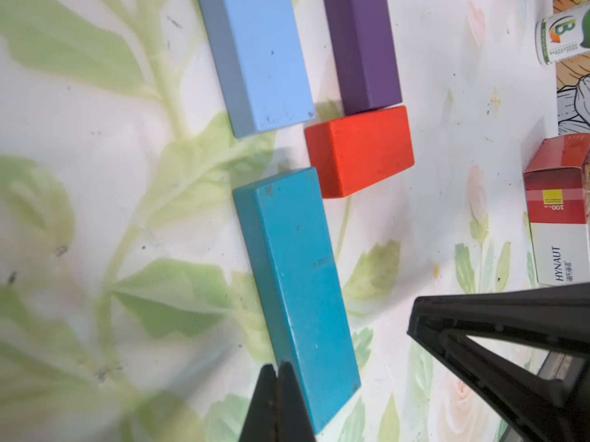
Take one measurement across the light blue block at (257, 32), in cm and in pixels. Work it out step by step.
Physical size: about 3.1 cm
Edge pixels: (210, 44), (295, 23)
Size in the image = sqrt((295 - 210)^2 + (44 - 23)^2) = 88 px
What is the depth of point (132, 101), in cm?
8.9
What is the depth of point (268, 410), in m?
0.074
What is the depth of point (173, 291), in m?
0.095
